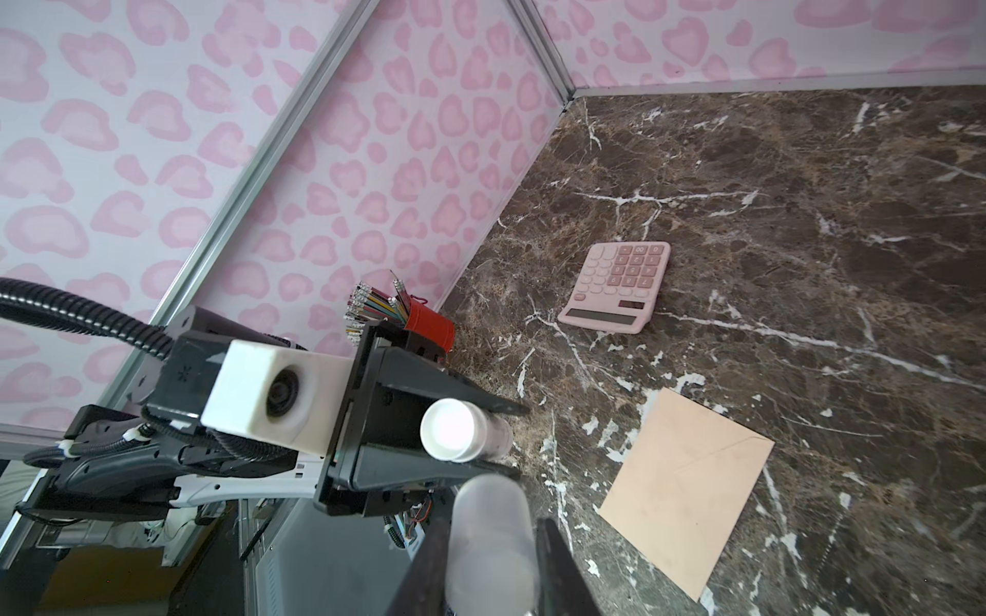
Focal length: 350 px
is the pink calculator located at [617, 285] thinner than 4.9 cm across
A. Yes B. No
B
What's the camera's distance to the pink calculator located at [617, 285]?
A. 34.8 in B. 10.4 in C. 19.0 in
C
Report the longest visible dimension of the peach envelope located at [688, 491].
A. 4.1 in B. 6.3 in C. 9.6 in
B
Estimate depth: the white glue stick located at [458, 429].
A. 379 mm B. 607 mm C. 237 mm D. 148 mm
D
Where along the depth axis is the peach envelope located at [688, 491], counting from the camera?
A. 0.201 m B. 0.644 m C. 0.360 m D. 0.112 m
C
